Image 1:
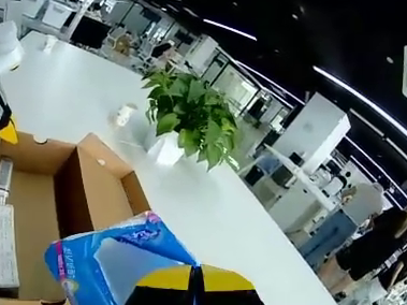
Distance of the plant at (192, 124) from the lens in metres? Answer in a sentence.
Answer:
The depth is 0.67 m.
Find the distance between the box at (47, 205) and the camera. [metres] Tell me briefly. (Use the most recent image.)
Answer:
Roughly 0.33 m.
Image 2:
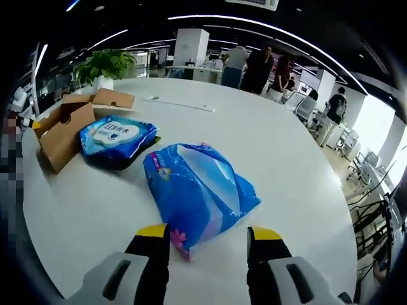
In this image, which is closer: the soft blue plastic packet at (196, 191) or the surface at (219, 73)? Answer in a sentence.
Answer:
The closer one is the soft blue plastic packet at (196, 191).
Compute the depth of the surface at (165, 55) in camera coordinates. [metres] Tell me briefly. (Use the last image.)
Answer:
4.12 m, roughly.
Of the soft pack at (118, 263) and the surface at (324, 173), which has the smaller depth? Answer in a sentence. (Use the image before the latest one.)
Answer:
The soft pack at (118, 263) is closest.
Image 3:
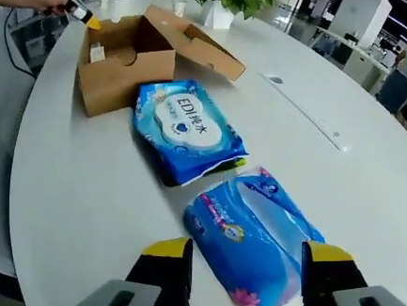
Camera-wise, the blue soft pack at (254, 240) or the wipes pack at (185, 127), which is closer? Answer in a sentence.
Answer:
The blue soft pack is the nearer one.
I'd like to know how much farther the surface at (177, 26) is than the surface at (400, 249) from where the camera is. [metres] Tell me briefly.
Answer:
0.31 m farther.
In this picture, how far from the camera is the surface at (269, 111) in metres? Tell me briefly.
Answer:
Around 0.37 m.
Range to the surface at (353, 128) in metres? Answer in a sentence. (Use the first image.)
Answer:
The camera is 5.04 m from the surface at (353, 128).
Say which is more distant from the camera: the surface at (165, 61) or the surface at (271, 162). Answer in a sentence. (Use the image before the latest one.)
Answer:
The surface at (165, 61), it's more distant.
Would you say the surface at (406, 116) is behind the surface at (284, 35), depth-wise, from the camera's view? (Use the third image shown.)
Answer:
yes
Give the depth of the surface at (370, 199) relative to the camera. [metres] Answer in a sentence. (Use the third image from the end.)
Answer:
The camera is 2.09 m from the surface at (370, 199).
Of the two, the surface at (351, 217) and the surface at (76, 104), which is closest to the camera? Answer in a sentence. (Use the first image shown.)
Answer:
The surface at (76, 104) is the nearer one.
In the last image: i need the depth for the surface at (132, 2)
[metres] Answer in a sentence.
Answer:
It's roughly 0.98 m from the lens.
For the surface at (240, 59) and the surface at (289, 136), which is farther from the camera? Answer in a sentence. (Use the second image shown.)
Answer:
The surface at (240, 59) sits farther back.
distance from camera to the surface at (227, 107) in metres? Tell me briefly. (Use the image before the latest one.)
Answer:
0.48 m or so.
